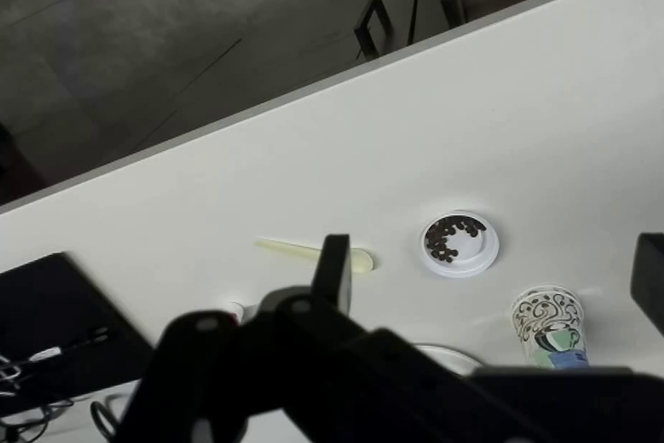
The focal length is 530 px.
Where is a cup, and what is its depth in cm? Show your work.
Location: (549, 327)
Edge pixels: (515, 330), (583, 324)
Apparent size = sqrt((583 - 515)^2 + (330 - 324)^2) = 68 px
Actual size ≈ 8.3 cm
Distance from the camera = focal length * actual size / apparent size = 530 * 8.3 / 68 = 64.7 cm
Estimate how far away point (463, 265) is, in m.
0.636
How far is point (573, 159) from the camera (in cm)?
56.5
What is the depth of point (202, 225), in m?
0.649
